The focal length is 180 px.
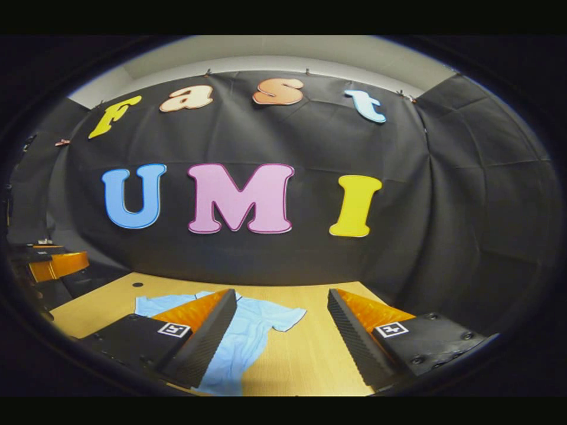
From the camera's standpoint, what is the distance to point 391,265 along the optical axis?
72.3cm

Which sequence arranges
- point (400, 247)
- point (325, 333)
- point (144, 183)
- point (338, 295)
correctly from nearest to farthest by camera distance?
1. point (338, 295)
2. point (325, 333)
3. point (144, 183)
4. point (400, 247)

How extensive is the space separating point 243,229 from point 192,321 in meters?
0.581

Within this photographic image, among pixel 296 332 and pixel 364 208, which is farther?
pixel 364 208

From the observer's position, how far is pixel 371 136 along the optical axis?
0.600 m

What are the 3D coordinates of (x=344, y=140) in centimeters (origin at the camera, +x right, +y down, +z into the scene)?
(23.2, -31.6, 60.0)

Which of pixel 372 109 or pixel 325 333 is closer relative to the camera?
pixel 325 333

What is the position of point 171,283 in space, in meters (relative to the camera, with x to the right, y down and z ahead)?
(-0.525, 0.360, 0.642)

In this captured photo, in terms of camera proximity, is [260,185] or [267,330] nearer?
[267,330]

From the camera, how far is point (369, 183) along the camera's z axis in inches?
25.65

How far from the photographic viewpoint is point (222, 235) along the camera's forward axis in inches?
25.53

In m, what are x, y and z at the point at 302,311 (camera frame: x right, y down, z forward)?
(0.068, 0.385, 0.527)

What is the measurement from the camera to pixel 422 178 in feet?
2.050

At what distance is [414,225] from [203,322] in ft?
2.944

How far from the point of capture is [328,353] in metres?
0.289

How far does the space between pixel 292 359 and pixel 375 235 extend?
0.650m

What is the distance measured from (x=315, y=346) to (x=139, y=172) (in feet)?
2.988

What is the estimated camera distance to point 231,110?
536mm

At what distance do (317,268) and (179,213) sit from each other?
632 millimetres

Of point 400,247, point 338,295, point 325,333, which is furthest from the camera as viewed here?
point 400,247

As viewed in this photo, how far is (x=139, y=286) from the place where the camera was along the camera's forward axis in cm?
52.7

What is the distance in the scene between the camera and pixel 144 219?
0.560 m

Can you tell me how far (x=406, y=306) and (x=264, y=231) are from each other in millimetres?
846
